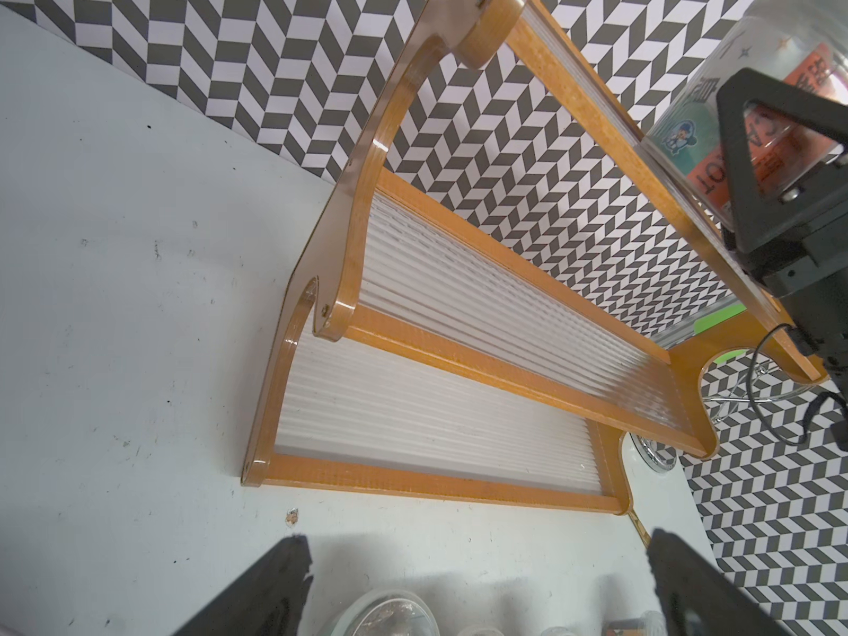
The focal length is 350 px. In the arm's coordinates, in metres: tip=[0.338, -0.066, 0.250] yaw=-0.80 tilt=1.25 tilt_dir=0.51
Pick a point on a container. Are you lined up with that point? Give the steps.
Container: pixel (824, 45)
Where the gripper would land, going straight down: (248, 608)
Error right in the image ≈ 0.089 m
Error up in the image ≈ 0.178 m
Image right, in the arm's axes = (cos(yaw), sin(yaw)) = (cos(-0.80), sin(-0.80)) = (0.697, -0.717)
Image up, in the arm's axes = (-sin(yaw), cos(yaw)) = (0.717, 0.697)
Move = error right × image right + error up × image up = 0.089 × (0.697, -0.717) + 0.178 × (0.717, 0.697) = (0.190, 0.060) m
New position = tip + move = (0.338, -0.066) + (0.190, 0.060) = (0.528, -0.006) m
Distance to move = √(0.190² + 0.060²) = 0.199 m
Lined up (within 0.02 m)? 0.199 ≥ 0.02, so no
